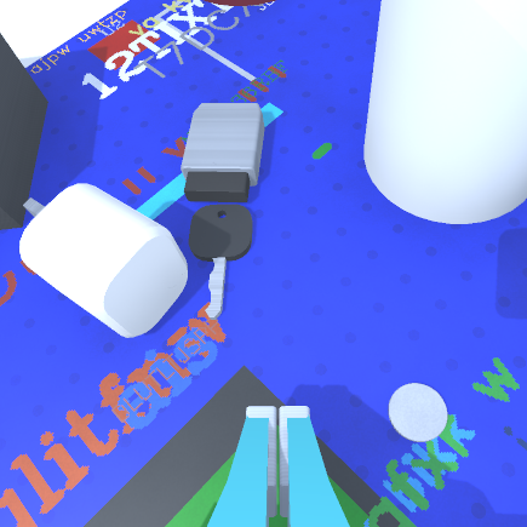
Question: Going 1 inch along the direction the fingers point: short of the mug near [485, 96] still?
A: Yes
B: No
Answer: A

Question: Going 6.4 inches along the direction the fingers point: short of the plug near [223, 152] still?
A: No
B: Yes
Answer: A

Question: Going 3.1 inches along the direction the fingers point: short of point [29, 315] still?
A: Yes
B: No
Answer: B

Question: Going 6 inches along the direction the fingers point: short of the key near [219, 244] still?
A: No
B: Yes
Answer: A

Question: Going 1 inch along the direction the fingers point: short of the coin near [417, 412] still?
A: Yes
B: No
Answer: B

